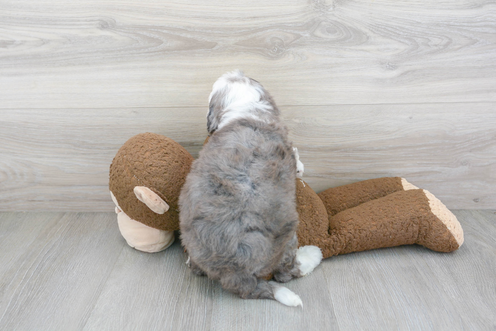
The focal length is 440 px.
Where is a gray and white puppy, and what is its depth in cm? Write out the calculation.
Pixel: (246, 196)
Edges: (236, 71), (254, 297)
Size in pixels = sqrt((254 - 236)**2 + (297 - 71)**2) = 227 px
True size ~ 31.3 cm
Depth = focal length * true size / size in pixels = 440 * 31.3 / 227 = 60.7 cm
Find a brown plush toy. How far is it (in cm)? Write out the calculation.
Pixel: (319, 214)
Edges: (109, 186), (460, 227)
Size in pixels = sqrt((460 - 109)**2 + (227 - 186)**2) = 353 px
True size ~ 56.9 cm
Depth = focal length * true size / size in pixels = 440 * 56.9 / 353 = 70.9 cm
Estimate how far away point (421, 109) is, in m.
0.784
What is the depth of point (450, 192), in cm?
84.5
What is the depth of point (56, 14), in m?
0.735
